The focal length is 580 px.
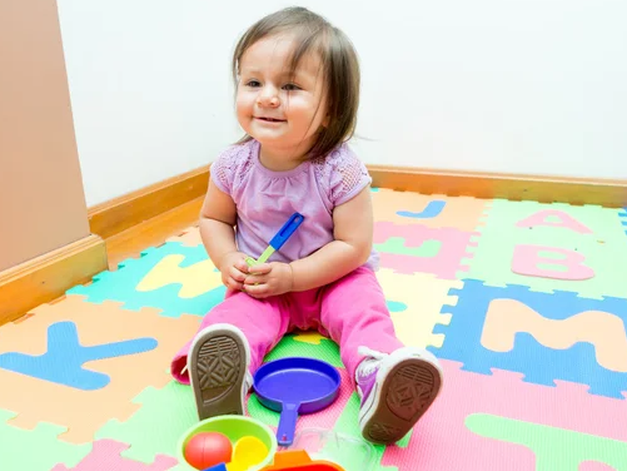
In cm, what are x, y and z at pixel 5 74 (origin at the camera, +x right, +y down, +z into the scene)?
(-47, -25, 88)

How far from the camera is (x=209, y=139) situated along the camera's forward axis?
5.78 ft

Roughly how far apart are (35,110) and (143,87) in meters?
0.50

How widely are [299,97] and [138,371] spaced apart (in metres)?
0.43

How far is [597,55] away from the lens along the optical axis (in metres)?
1.47

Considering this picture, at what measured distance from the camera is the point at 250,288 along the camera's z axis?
2.67ft

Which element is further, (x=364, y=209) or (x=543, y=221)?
(x=543, y=221)

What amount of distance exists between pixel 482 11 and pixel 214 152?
33.8 inches

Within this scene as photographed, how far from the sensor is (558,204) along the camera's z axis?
5.17 ft

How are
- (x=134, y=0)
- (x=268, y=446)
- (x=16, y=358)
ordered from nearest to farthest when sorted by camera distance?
(x=268, y=446), (x=16, y=358), (x=134, y=0)

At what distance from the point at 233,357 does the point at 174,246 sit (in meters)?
0.66

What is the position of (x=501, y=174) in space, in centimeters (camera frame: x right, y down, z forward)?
(52, -17, 163)

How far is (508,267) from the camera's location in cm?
114

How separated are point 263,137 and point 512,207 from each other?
0.96m

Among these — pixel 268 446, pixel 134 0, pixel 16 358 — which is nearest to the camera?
pixel 268 446

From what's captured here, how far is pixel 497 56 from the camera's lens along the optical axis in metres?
1.54

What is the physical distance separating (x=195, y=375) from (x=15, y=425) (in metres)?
0.23

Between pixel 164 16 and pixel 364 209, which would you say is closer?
pixel 364 209

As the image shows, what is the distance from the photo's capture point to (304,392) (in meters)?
0.71

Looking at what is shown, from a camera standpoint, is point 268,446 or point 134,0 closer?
point 268,446

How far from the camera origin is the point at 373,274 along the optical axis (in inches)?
35.8

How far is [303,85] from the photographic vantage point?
788mm

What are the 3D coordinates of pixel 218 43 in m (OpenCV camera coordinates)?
(-0.28, -0.57, 1.73)
